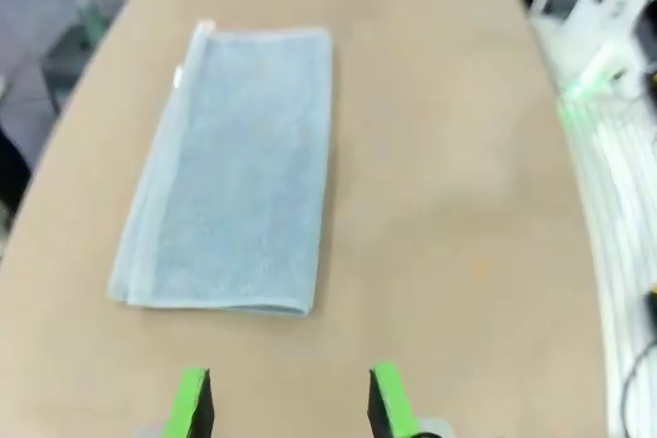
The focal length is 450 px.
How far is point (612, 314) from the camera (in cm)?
51.1
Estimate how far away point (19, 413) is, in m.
0.333
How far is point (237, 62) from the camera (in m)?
0.489
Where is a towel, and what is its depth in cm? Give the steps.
Position in the image: (237, 172)
Edges: (146, 160), (326, 177)
Size in pixels = sqrt((326 - 146)**2 + (177 - 160)**2) = 181 px
Physical size ~ 18.2 cm
Depth = focal length * physical size / size in pixels = 450 * 18.2 / 181 = 45.2 cm
